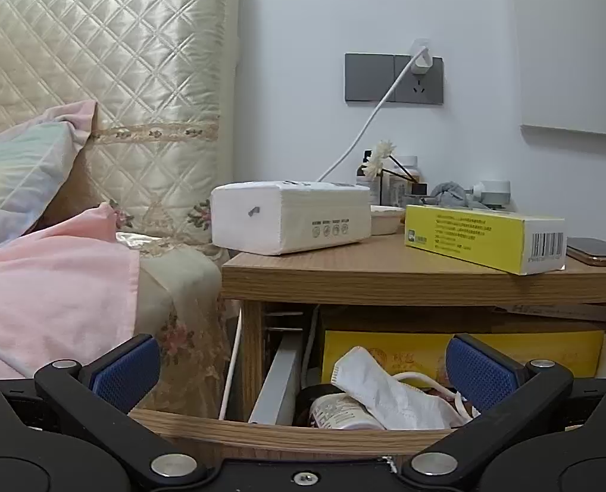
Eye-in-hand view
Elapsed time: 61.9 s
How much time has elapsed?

The elapsed time is 61.9 seconds.

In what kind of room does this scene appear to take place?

A bedroom

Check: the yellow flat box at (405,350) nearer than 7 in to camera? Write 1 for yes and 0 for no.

0

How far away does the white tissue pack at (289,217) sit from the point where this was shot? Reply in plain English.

From the lens, the white tissue pack at (289,217) is about 13.6 in away.

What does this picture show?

A gripper faces an open drawer in a wooden bedside table, which has a tissue pack and a yellow box on top and stands beside a bed with a quilted headboard.

